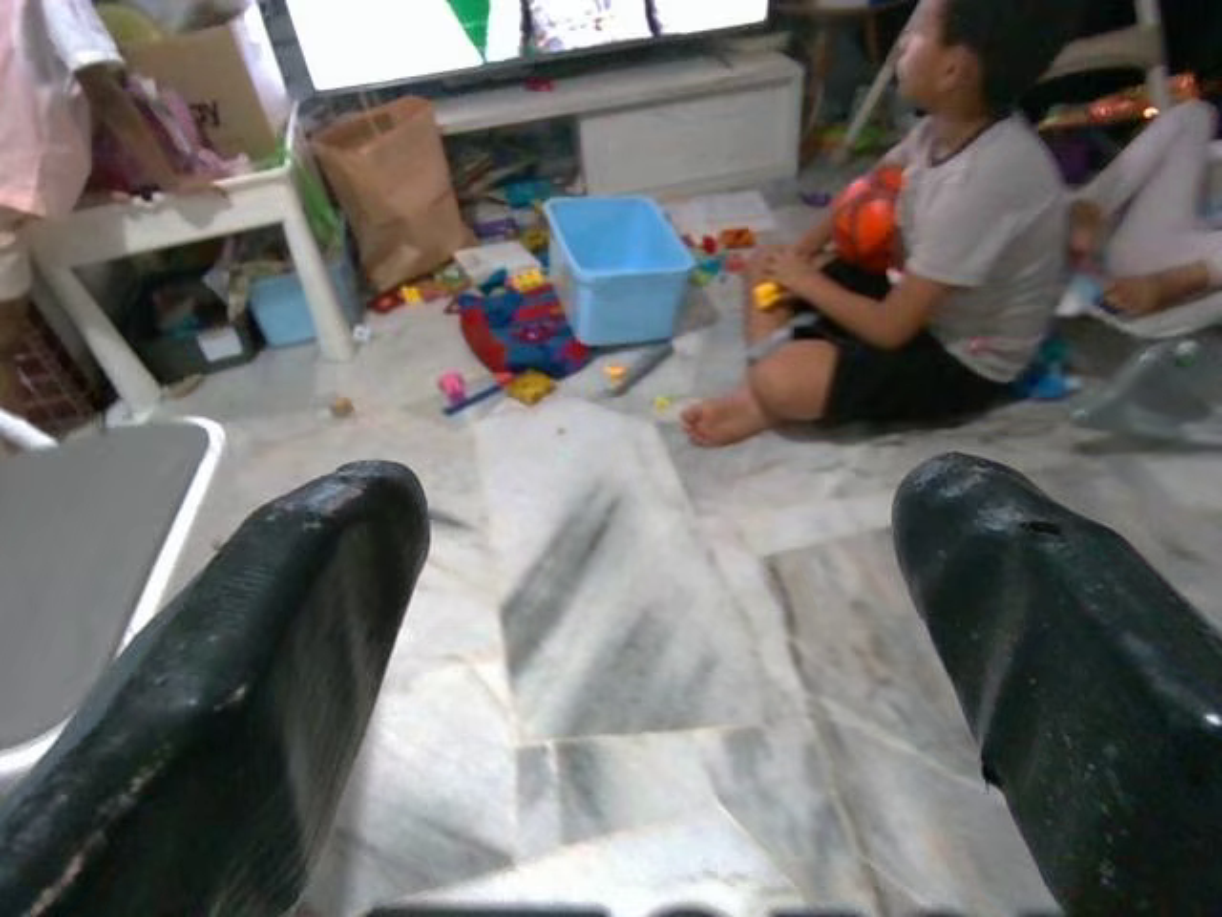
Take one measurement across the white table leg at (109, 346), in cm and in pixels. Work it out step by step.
Real size ~ 29.4 cm
Edges: (57, 267), (152, 410)
Apparent size = sqrt((152 - 57)**2 + (410 - 267)**2) = 172 px
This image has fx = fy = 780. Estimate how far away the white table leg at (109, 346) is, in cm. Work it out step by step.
Depth = focal length * real size / apparent size = 780 * 29.4 / 172 = 133.3 cm
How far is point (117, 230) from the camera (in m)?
1.285
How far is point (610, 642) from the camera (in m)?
1.007
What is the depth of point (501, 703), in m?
0.955
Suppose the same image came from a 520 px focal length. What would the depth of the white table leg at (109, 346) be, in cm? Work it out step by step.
Depth = focal length * real size / apparent size = 520 * 29.4 / 172 = 88.9 cm
